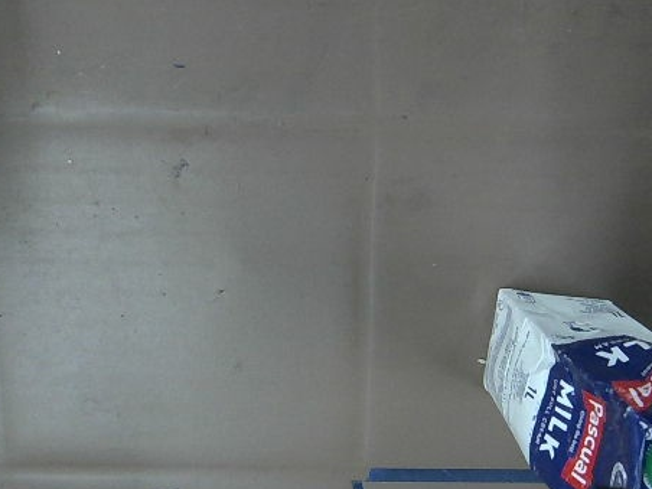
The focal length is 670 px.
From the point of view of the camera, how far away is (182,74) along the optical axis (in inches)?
16.14

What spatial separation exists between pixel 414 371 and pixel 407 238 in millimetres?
90

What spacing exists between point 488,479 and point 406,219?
0.192 m

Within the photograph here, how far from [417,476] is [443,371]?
0.257 ft

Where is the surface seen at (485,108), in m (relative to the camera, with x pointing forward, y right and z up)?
(0.413, 0.099, 0.084)

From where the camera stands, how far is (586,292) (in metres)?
0.434

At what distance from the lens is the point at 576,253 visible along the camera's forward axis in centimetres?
42.9

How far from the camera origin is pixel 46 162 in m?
0.419

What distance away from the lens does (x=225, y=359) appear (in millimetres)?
442

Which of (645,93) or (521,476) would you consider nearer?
(645,93)

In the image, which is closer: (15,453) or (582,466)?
(582,466)

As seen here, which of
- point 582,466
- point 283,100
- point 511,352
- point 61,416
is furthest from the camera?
point 61,416

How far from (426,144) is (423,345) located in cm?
13.1

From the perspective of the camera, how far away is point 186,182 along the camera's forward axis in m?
0.421

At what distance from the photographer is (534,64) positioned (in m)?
0.408

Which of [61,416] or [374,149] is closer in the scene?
[374,149]

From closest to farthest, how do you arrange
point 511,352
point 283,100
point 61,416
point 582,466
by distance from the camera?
point 582,466 → point 511,352 → point 283,100 → point 61,416

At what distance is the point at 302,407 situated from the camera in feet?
1.469

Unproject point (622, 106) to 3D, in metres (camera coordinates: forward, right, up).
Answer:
(0.413, 0.184, 0.086)

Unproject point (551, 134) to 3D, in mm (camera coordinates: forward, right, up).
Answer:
(416, 141, 69)

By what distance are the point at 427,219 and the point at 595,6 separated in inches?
6.40

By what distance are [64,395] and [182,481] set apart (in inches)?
3.88

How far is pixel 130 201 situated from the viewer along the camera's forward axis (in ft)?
1.390
